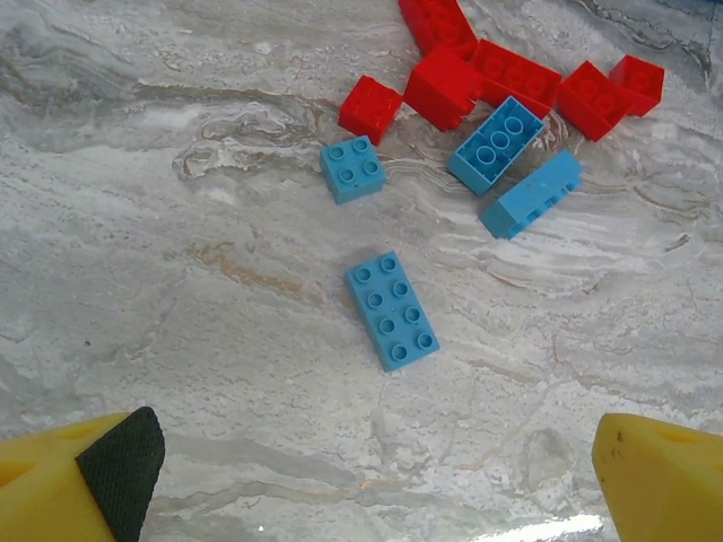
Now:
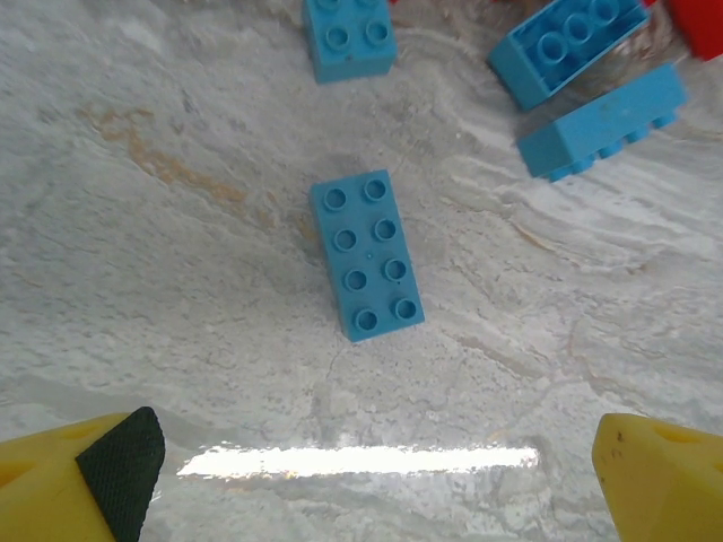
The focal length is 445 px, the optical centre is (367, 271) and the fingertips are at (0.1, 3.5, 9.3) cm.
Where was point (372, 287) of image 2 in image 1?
[399, 329]
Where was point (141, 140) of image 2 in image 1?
[229, 261]
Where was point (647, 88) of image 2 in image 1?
[555, 166]
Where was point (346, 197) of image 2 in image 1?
[370, 272]
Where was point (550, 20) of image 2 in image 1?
[481, 138]
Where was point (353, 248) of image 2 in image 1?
[381, 305]
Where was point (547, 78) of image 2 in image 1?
[487, 174]
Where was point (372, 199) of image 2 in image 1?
[387, 270]
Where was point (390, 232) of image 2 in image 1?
[404, 290]
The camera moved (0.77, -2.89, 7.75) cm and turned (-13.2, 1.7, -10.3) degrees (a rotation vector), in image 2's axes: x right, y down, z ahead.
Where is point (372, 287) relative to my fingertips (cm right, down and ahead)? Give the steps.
In image 1: (399, 329)
Lens distortion: small
Corrected for the turn = (399, 329) rotated by (13.2, -1.7, 10.3) degrees = (384, 230)
Parallax in y = 230 − 287 = -57 px
Pixels from centre = 230 − 271 = -41 px
Depth = (focal length × move down − pixels from centre × move ahead) ÷ parallax = (445 × (-2.89) − (-41) × 7.75) ÷ (-57) = (-1286.05 − (-317.75)) ÷ (-57) = -968.3 ÷ (-57) = 17.0 cm
Right of the camera = (x − centre x) × depth ÷ focal length = (372 − 367) × 17.0 ÷ 445 = 0.2 cm
Down from the camera = (y − centre y) × depth ÷ focal length = (287 − 271) × 17.0 ÷ 445 = 0.6 cm
Offset = (right, down, depth) − fingertips = (0.2, 0.6, 17.0) − (0.1, 3.5, 9.3) = (0.1, -2.9, 7.7) cm
Would closing now pinch that exact spot? no
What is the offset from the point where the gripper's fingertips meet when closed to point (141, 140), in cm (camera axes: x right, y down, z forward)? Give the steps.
In image 1: (229, 261)
Lens distortion: small
Corrected for the turn = (229, 261) rotated by (13.2, -1.7, 10.3) degrees = (222, 128)
Parallax in x = 222 − 141 = 81 px
Pixels from centre = 222 − 367 = -145 px
Depth = (focal length × move right − pixels from centre × move ahead) ÷ parallax = (445 × 0.77 − (-145) × 7.75) ÷ 81 = (342.65 − (-1123.75)) ÷ 81 = 1466.4 ÷ 81 = 18.1 cm
Right of the camera = (x − centre x) × depth ÷ focal length = (141 − 367) × 18.1 ÷ 445 = -9.2 cm
Down from the camera = (y − centre y) × depth ÷ focal length = (140 − 271) × 18.1 ÷ 445 = -5.3 cm
Offset = (right, down, depth) − fingertips = (-9.2, -5.3, 18.1) − (0.1, 3.5, 9.3) = (-9.3, -8.8, 8.8) cm
Would closing now pinch that exact spot? no
